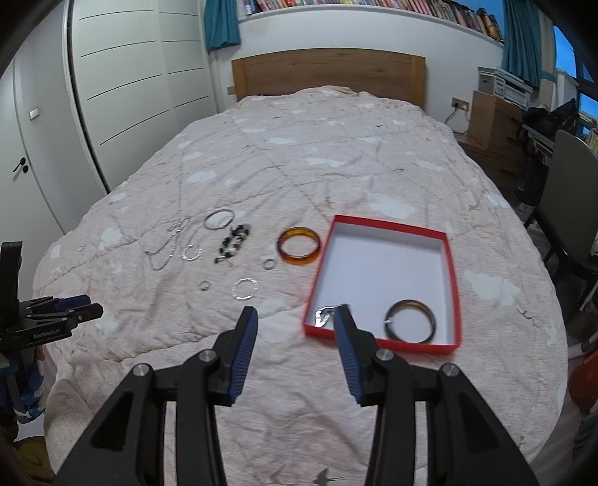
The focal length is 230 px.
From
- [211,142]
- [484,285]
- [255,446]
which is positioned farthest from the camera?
[211,142]

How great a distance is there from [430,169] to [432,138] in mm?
352

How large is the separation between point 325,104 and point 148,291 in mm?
1310

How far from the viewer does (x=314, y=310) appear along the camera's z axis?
0.998ft

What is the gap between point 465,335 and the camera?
0.778 ft

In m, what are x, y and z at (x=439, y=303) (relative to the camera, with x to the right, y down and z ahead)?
(0.212, 0.075, 0.284)

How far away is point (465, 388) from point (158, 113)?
5.839ft

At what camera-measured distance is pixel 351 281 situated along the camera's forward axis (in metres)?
0.333

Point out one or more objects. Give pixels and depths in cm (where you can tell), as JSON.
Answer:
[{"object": "pink quilt", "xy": [299, 392], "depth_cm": 22.0}, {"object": "amber bangle", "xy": [299, 246]}]

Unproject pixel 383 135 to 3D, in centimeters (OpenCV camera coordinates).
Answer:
(36.5, -48.3, 81.9)

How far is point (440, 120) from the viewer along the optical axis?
4.479ft

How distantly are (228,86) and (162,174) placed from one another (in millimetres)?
1544

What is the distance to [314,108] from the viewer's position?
1116 millimetres

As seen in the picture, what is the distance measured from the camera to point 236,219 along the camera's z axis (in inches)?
17.89

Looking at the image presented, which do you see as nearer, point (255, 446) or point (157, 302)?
point (255, 446)

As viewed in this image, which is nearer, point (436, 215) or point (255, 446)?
point (255, 446)

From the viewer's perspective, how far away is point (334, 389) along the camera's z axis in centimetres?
21.8

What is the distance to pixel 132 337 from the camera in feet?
0.941
